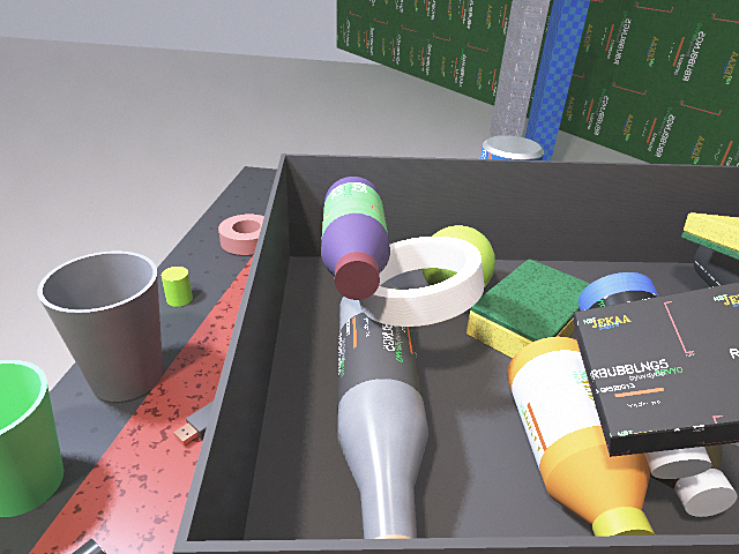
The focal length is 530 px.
[INFO] how much farther the sponge at column 525, row 308 is than the bottle at column 355, row 237: 10.4 centimetres.
[INFO] the cylinder at column 177, row 286 distance from lens: 50.0 centimetres.
[INFO] lens-to-point column 507, row 417 distance: 40.8 centimetres.
